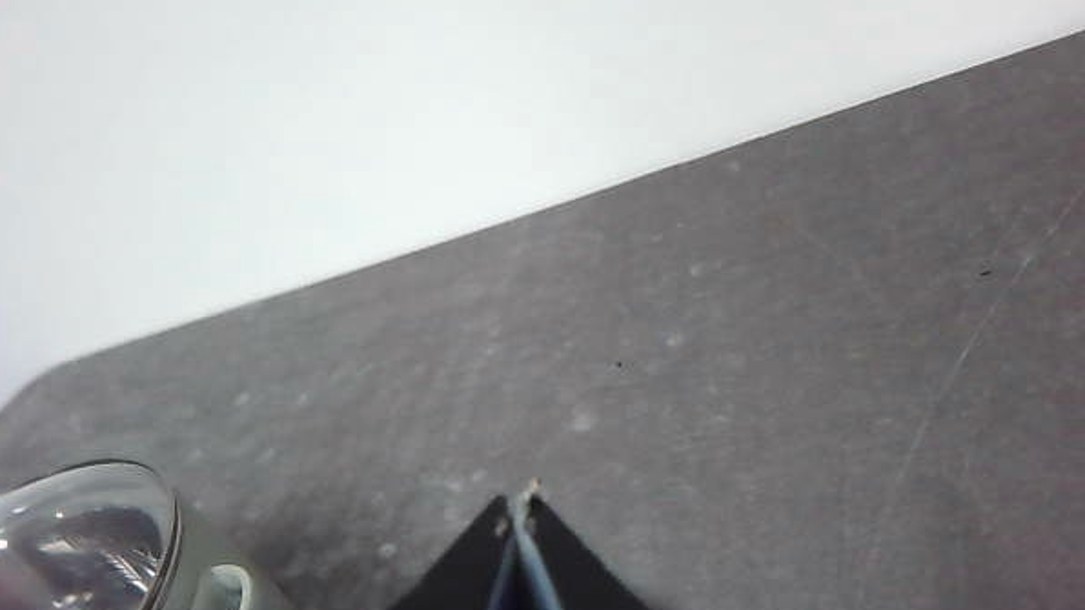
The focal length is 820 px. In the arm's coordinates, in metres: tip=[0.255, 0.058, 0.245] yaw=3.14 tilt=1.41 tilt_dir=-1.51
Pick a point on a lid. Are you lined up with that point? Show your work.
Lid: at (42, 578)
Where the gripper would land, going straight down: below the picture
Error right in the picture ≈ -0.320 m
Error up in the picture ≈ 0.219 m
Picture right, in the arm's axes = (cos(yaw), sin(yaw)) = (cos(3.14), sin(3.14)) = (-1.000, 0.002)
Picture up, in the arm's axes = (-sin(yaw), cos(yaw)) = (-0.002, -1.000)
Move = error right × picture right + error up × picture up = -0.320 × (-1.000, 0.002) + 0.219 × (-0.002, -1.000) = (0.320, -0.220) m
New position = tip + move = (0.255, 0.058) + (0.320, -0.220) = (0.575, -0.162) m
Distance to move = √(0.320² + (-0.220)²) = 0.388 m
Lined up (within 0.02 m)? 0.388 ≥ 0.02, so no
